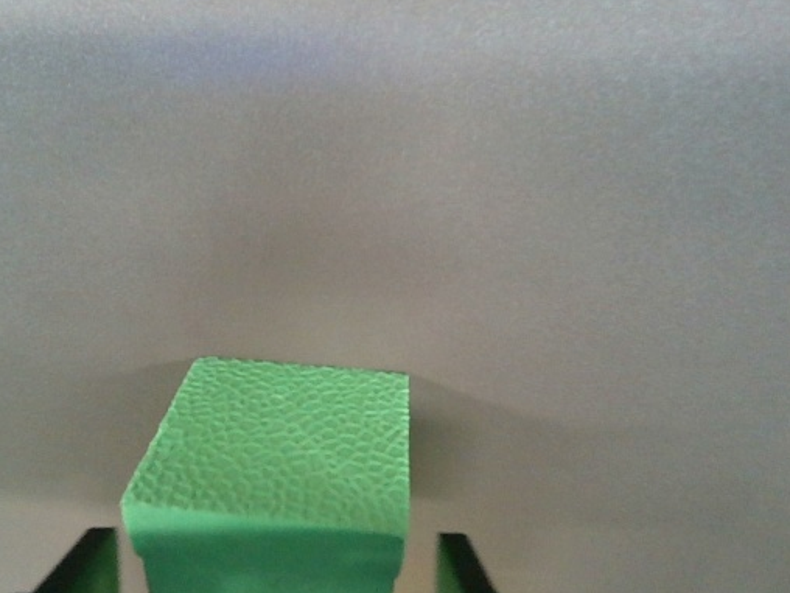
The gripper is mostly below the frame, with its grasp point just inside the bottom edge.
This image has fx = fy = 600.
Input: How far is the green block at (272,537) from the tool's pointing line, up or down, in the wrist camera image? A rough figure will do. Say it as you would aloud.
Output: twenty-five millimetres up
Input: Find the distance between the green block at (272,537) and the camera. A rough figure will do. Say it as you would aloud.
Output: one hundred twenty-six millimetres
